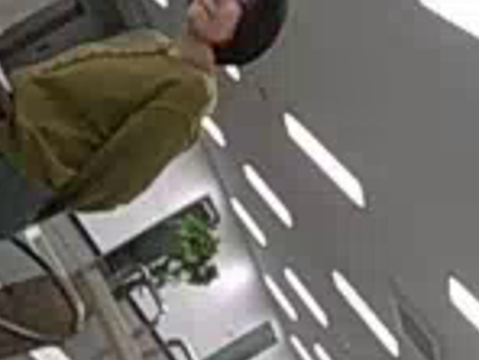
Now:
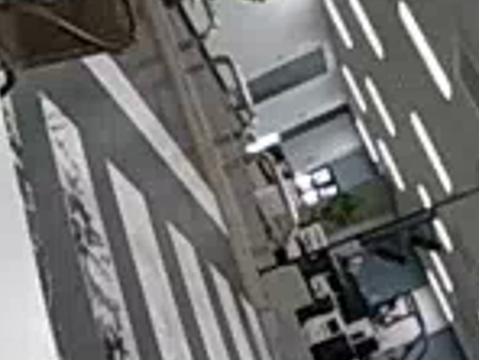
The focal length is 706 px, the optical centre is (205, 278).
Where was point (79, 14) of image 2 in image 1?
[18, 311]
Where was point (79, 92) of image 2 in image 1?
out of view
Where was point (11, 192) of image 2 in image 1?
out of view
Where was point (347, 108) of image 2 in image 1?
out of view
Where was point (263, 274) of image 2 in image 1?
out of view
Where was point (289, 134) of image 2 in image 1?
out of view
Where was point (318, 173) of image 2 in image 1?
out of view
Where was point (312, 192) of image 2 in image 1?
out of view
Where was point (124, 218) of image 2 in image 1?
out of view
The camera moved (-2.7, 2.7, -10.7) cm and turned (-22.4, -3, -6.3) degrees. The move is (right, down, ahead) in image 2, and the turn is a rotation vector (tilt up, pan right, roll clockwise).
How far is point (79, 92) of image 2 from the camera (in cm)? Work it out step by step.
In image 1: out of view, so can't triangulate
Estimated depth: about 413.1 cm
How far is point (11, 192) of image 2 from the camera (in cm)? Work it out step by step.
In image 1: out of view, so can't triangulate
Estimated depth: about 73.9 cm
